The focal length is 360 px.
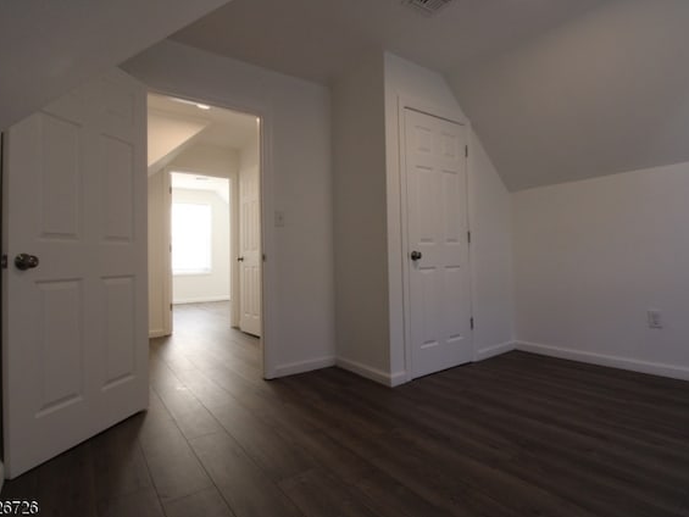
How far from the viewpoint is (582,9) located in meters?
2.05

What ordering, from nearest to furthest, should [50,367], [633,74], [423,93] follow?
[50,367] → [633,74] → [423,93]

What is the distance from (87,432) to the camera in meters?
1.81

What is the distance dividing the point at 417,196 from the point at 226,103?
1531mm

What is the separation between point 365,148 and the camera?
8.84ft

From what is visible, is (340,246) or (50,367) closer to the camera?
(50,367)

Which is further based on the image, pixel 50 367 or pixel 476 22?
pixel 476 22

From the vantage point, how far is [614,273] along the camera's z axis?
266 centimetres

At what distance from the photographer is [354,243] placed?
2820 millimetres

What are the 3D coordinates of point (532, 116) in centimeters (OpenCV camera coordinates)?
(148, -112, 274)

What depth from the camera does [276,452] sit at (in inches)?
63.6

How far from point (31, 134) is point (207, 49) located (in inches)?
52.5

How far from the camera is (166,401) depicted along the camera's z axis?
2.31m

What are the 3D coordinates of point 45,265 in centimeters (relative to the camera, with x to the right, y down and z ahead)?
(-133, 3, 167)

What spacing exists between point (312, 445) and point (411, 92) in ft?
7.96

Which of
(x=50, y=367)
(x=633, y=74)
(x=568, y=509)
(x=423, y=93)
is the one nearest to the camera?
(x=568, y=509)

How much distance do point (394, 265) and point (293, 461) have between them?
4.59 feet

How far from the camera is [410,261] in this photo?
260 centimetres

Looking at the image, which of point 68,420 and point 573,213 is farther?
point 573,213

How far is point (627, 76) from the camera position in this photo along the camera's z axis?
2.19 meters

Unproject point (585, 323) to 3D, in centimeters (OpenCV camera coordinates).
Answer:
(197, 53, 282)

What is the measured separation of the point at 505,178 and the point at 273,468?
302 cm

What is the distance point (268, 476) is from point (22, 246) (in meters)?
1.40
